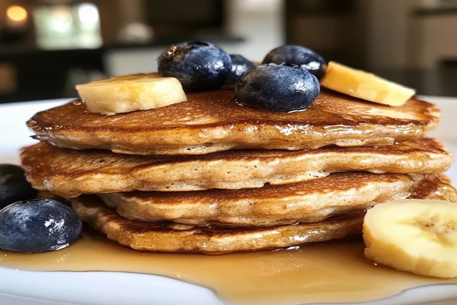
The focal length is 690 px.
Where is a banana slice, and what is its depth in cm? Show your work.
Location: (130, 93)
Endpoints: (80, 96), (183, 90)
Size in the image = √((183 − 80)² + (96 − 90)²) = 103 px
Physical size ≈ 2.3 cm
Distance from the camera = focal length × physical size / size in the image = 690 × 2.3 / 103 = 15.4 cm
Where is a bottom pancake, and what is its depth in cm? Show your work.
Location: (209, 234)
Endpoints: (83, 220), (358, 234)
Size in the image = √((358 − 83)² + (234 − 220)²) = 275 px
Physical size ≈ 5.9 cm
Distance from the camera = focal length × physical size / size in the image = 690 × 5.9 / 275 = 14.8 cm
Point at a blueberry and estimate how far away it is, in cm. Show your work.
Location: (277, 87)
Endpoints: (235, 86), (320, 89)
Size in the image = √((320 − 235)² + (89 − 86)²) = 85 px
Physical size ≈ 1.8 cm
Distance from the camera = focal length × physical size / size in the image = 690 × 1.8 / 85 = 14.6 cm
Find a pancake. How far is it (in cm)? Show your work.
Location: (215, 167)
Endpoints: (27, 174), (449, 158)
Size in the image = √((449 − 27)² + (174 − 158)²) = 422 px
Physical size ≈ 9.1 cm
Distance from the camera = focal length × physical size / size in the image = 690 × 9.1 / 422 = 14.9 cm
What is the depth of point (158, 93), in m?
0.155
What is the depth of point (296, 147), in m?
0.147
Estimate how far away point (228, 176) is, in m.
0.145
